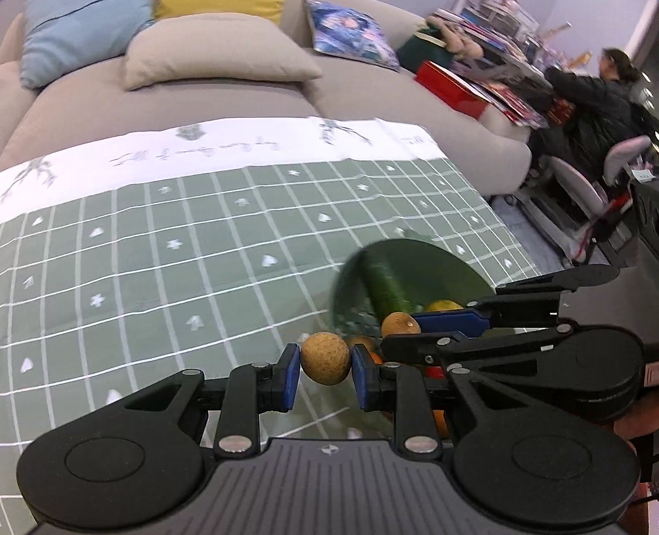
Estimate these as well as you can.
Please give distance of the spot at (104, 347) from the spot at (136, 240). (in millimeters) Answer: 131 mm
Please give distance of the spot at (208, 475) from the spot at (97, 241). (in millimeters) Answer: 350 mm
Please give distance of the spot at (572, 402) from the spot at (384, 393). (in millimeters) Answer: 69 mm
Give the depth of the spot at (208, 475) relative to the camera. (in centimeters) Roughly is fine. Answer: 5 cm
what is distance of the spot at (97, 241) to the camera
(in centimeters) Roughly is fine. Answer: 29 cm
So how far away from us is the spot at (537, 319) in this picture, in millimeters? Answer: 154 mm
